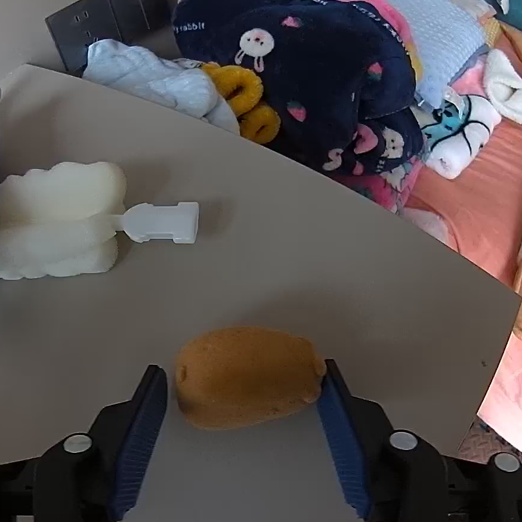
<question>If you rotated this photo by 180 degrees, would the yellow plush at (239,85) be the higher of the two, compared with the brown potato-shaped toy?</question>
<answer>no</answer>
<question>Considering only the yellow plush and the brown potato-shaped toy, is the yellow plush in the background or the foreground?</question>
<answer>the background</answer>
<question>With a depth crop keeping only points closer than some threshold, which of the yellow plush or the brown potato-shaped toy could be kept while the other is removed?</question>
<answer>the brown potato-shaped toy</answer>
